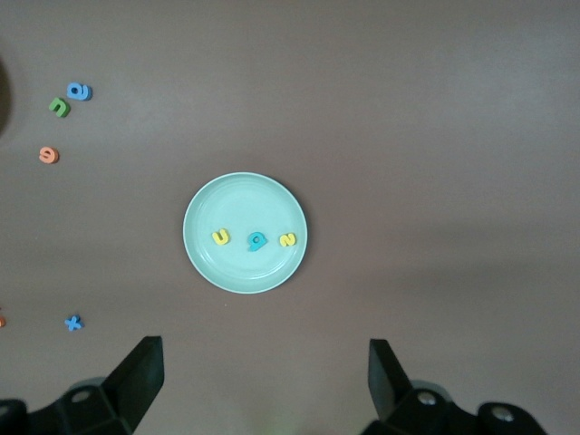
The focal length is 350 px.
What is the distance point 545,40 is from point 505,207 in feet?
0.811

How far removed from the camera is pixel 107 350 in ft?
2.095

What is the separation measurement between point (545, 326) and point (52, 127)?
883 millimetres

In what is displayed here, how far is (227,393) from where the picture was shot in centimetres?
64.4

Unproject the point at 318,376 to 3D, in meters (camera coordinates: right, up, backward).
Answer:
(0.047, -0.283, -0.628)

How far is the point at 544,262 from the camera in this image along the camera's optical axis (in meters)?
0.567

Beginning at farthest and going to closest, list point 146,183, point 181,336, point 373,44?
point 181,336, point 146,183, point 373,44

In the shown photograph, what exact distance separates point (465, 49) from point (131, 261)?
62.9 centimetres

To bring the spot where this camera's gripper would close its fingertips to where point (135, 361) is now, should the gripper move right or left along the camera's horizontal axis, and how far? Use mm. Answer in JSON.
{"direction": "left", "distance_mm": 46}

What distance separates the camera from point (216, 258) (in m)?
0.588

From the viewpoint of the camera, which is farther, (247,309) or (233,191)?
(247,309)

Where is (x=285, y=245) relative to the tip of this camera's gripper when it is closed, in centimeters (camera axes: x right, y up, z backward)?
(0.0, 1.7, -40.9)

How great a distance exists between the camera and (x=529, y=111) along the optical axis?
524mm

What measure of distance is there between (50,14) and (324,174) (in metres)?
0.486

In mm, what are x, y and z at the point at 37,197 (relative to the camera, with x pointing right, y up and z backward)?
(-431, 37, -588)

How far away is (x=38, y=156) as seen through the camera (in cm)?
57.4

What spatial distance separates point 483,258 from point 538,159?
174 millimetres

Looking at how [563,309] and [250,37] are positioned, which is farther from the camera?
[563,309]

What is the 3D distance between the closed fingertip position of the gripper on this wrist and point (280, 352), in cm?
49.1

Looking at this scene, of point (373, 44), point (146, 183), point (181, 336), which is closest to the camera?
point (373, 44)

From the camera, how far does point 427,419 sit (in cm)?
9.5

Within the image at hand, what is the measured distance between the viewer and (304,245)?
556 mm

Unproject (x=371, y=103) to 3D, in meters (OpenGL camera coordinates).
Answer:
(0.120, 0.176, -0.533)

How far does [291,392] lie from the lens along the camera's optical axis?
637mm

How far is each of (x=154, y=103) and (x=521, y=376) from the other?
2.527 ft

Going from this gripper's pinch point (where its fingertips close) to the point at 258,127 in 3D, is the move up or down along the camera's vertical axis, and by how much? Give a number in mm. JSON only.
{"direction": "up", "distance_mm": 203}
